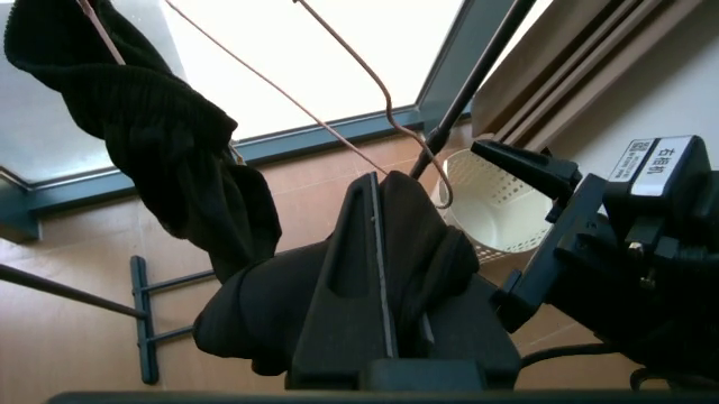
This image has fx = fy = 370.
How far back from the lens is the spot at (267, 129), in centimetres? 152.1 centimetres
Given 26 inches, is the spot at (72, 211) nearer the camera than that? no
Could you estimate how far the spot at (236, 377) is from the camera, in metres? 1.152 metres
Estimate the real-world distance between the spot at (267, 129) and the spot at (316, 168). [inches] 10.5 inches
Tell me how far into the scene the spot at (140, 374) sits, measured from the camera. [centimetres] 111.5 centimetres
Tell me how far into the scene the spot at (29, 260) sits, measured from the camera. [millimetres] 1220 millimetres
